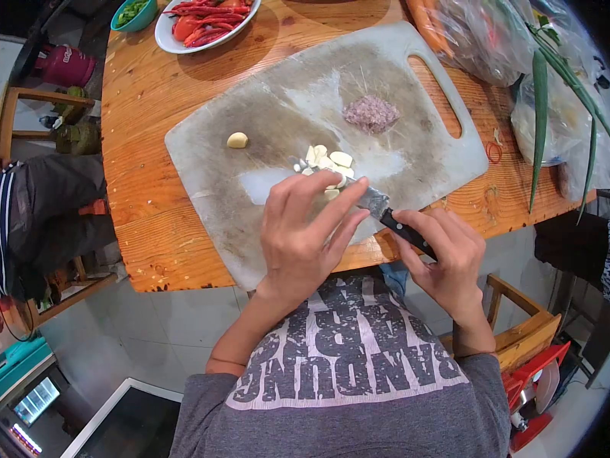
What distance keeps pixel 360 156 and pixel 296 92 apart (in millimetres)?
109

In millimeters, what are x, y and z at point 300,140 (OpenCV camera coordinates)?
(-4, -104, 260)

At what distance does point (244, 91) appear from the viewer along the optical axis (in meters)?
0.247

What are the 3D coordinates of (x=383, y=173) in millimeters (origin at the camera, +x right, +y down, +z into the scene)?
(94, -65, 263)

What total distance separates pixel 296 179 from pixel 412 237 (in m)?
0.132

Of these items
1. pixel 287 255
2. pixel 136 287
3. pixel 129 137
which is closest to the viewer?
pixel 287 255

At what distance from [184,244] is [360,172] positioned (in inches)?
10.02

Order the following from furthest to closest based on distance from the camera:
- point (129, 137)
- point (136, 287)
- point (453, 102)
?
point (136, 287) > point (129, 137) > point (453, 102)

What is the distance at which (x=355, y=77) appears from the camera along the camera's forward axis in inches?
9.43

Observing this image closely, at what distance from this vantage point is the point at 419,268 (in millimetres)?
218

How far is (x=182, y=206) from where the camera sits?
0.952 ft

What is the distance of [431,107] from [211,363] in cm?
47.6

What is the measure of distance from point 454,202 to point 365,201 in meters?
0.149

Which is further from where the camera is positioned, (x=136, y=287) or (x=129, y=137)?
(x=136, y=287)

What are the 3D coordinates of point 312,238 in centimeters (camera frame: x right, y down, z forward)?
(0.6, 0.8, 18.7)

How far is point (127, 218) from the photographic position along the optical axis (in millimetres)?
296

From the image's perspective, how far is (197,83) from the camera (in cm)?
25.5

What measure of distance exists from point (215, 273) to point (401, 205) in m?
0.262

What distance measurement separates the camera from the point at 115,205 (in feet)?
0.957

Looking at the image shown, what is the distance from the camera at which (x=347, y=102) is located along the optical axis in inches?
9.72

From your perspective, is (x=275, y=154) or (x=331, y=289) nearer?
(x=275, y=154)

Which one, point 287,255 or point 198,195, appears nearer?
point 287,255

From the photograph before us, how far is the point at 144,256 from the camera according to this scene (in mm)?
307
